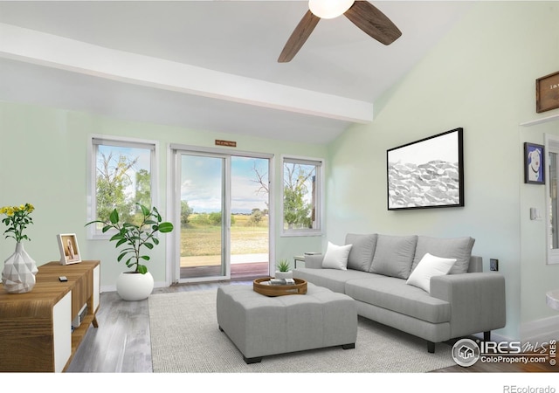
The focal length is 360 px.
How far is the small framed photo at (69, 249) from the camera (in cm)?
333.0
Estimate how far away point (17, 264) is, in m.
2.004
